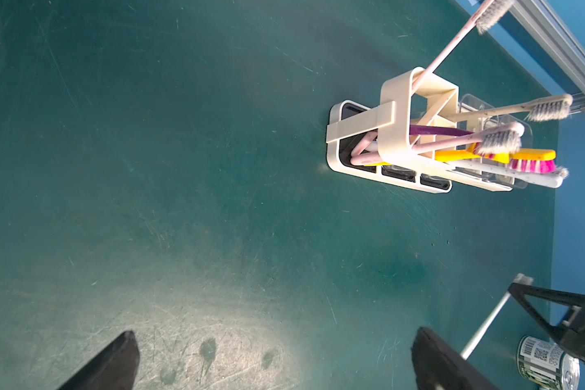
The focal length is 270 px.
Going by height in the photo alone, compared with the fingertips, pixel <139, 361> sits lower.
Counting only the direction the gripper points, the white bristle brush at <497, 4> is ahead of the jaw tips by 16 cm.
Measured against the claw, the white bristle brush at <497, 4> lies right.
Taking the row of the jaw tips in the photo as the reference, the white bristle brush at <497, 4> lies above it.
